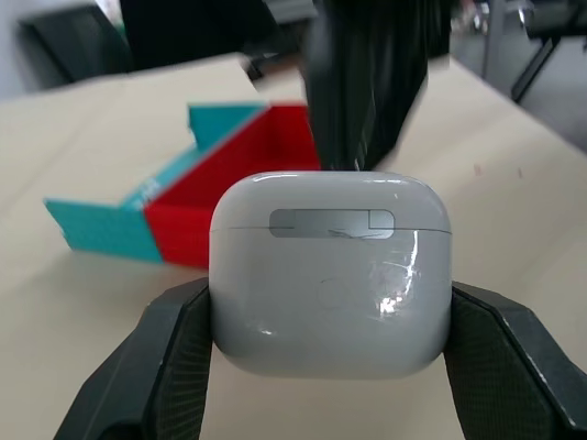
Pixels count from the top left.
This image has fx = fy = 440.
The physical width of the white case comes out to 5.1 cm.
